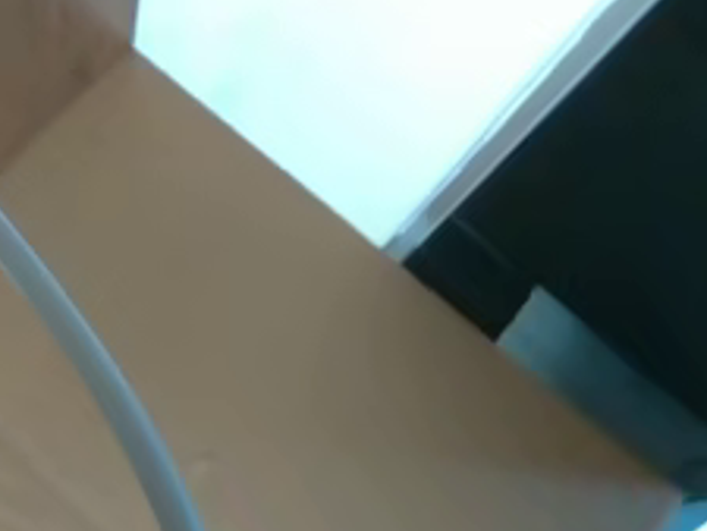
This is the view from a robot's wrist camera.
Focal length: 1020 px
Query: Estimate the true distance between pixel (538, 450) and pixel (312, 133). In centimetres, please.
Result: approximately 40.5 cm
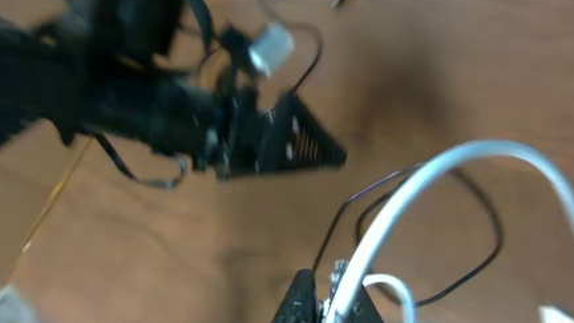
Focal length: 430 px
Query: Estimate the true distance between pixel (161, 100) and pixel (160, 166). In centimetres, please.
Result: approximately 47.5 cm
